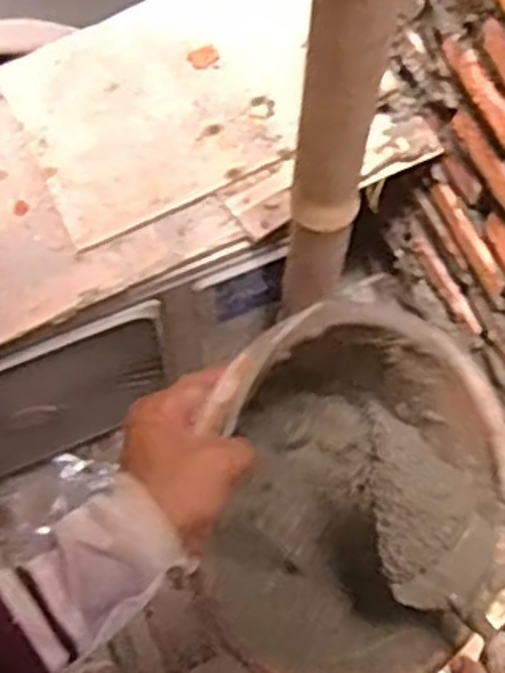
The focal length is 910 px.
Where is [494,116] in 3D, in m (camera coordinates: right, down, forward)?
(0.270, -0.245, 1.006)

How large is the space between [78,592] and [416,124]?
0.85 metres

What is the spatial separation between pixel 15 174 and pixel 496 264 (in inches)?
24.35

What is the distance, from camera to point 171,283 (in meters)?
1.13

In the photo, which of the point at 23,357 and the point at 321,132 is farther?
the point at 23,357

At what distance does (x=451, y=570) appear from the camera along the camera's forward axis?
58.9 centimetres

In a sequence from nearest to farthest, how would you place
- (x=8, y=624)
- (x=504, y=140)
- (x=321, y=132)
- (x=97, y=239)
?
(x=8, y=624), (x=321, y=132), (x=504, y=140), (x=97, y=239)

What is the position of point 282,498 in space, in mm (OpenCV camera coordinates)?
(24, 129, 722)

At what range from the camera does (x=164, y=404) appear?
555mm

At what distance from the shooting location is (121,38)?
3.866ft

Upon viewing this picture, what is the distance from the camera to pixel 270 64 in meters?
1.15

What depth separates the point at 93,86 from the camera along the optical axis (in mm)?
1158

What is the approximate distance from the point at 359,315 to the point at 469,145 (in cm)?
55.3

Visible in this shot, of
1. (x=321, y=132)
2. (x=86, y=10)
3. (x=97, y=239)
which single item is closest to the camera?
(x=321, y=132)

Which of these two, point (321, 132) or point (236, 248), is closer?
point (321, 132)

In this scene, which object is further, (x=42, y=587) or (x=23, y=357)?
(x=23, y=357)

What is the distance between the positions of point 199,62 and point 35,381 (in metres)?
0.46

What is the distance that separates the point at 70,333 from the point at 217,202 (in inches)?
9.57

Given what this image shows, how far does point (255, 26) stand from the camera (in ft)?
3.81

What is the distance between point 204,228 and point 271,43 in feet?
0.84

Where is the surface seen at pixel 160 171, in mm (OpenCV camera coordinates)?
(-115, -207, 1132)

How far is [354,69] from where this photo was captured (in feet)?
2.35

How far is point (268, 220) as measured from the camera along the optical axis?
1.11 m
